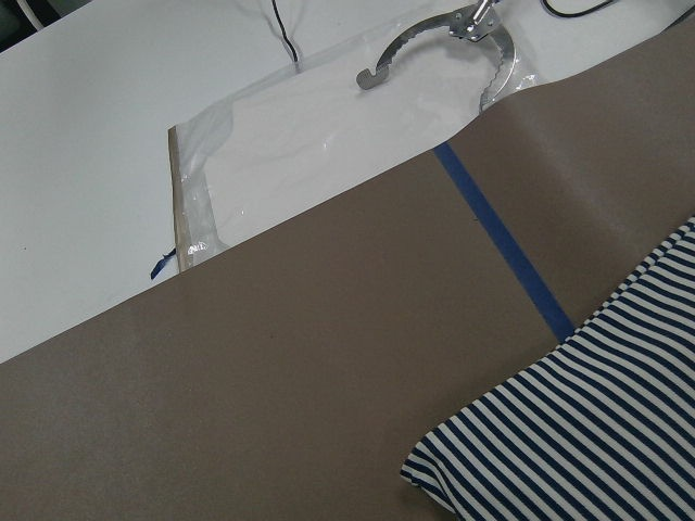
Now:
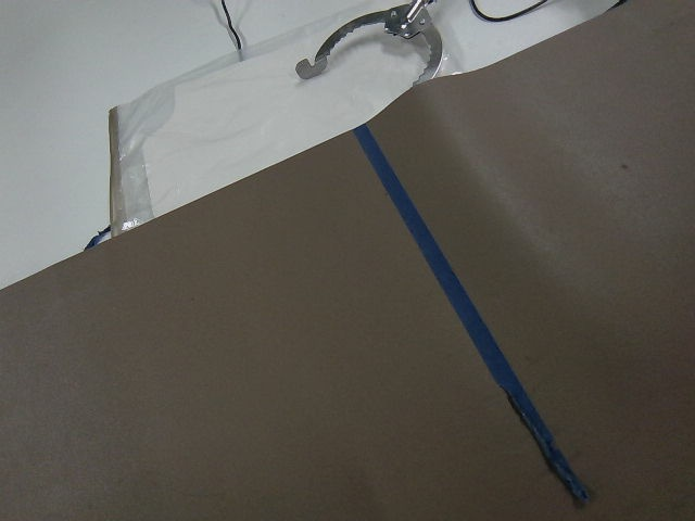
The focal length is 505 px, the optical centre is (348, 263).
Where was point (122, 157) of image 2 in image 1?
[183, 179]
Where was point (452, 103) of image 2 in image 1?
[543, 116]
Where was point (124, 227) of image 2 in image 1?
[189, 251]
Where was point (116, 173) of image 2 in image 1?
[179, 194]
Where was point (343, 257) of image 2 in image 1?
[433, 291]
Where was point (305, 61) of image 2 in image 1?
[367, 71]
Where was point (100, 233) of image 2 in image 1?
[165, 257]
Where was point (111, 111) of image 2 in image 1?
[169, 130]
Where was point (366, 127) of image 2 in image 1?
[447, 145]
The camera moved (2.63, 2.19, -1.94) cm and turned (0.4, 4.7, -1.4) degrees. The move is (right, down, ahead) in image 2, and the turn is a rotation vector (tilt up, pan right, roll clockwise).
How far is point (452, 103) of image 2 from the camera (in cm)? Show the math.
Same point in image 1: (543, 116)
Lens distortion: small
With the camera's turn undone = (543, 116) rotated by (-0.4, -4.7, 1.4) degrees = (500, 128)
Parallax in x = 500 − 452 = 48 px
Pixels from centre = 500 − 348 = 152 px
Depth = (focal length × move right − pixels from centre × move ahead) / parallax = (505 × 2.63 − 152 × (-1.94)) / 48 = (1328.15 − (-294.88)) / 48 = 1623.03 / 48 = 33.8 cm
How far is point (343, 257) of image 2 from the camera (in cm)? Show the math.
Same point in image 1: (433, 291)
Lens distortion: small
With the camera's turn undone = (433, 291) rotated by (-0.4, -4.7, 1.4) degrees = (390, 296)
Parallax in x = 390 − 343 = 47 px
Pixels from centre = 390 − 348 = 42 px
Depth = (focal length × move right − pixels from centre × move ahead) / parallax = (505 × 2.63 − 42 × (-1.94)) / 47 = (1328.15 − (-81.48)) / 47 = 1409.63 / 47 = 30.0 cm
